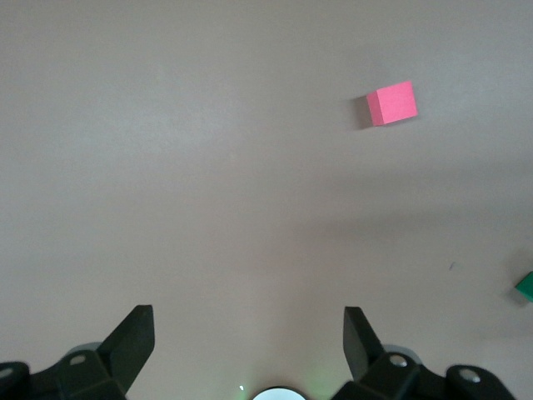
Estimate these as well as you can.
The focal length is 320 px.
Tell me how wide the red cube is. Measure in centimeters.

Best guess: 7.4 centimeters.

